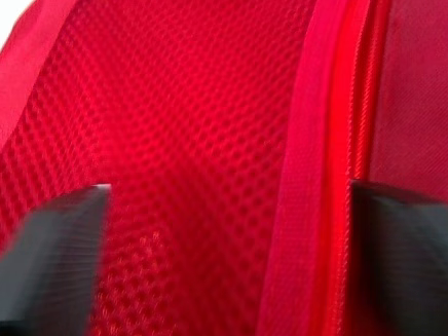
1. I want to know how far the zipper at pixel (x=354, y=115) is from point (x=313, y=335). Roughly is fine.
About 2 in
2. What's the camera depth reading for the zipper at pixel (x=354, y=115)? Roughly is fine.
About 4 in
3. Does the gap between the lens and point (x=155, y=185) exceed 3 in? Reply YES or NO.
YES
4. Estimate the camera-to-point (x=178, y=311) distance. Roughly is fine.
About 4 in
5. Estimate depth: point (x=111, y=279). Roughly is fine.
About 4 in
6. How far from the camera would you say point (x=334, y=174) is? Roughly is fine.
About 4 in
